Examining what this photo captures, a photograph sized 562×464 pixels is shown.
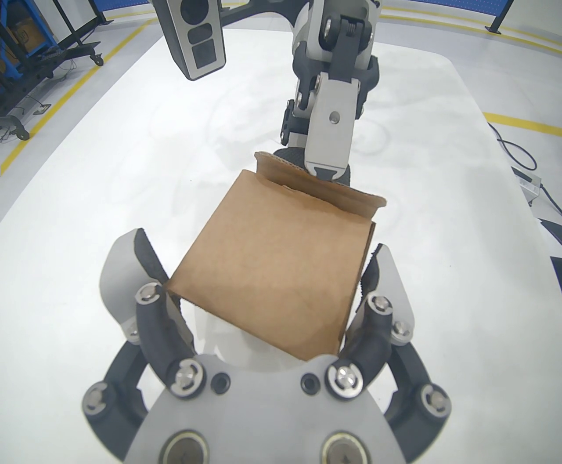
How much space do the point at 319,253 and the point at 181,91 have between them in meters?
0.35

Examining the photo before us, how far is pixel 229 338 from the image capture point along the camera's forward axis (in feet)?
0.52

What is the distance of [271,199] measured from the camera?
12.0 cm

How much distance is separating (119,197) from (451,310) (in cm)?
33.4

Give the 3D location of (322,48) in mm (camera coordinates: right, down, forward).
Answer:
(28, -96, 103)

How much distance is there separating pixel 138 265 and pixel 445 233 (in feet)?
0.84

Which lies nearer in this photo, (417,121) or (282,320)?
(282,320)

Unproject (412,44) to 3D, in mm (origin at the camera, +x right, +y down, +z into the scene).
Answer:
(1265, -1677, 1680)

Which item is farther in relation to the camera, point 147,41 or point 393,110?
point 147,41

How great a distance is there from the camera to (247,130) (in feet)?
0.88

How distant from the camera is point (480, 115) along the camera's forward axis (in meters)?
0.29

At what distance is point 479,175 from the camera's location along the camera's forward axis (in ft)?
0.77

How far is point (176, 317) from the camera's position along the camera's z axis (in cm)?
7.9

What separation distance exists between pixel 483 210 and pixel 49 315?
16.99 inches

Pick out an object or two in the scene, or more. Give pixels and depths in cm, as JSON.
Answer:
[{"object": "carton", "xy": [272, 263], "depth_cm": 10.0}]

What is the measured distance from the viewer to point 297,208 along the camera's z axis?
118 millimetres

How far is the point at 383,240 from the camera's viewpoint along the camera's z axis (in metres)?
0.20

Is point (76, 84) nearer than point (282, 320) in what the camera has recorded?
No
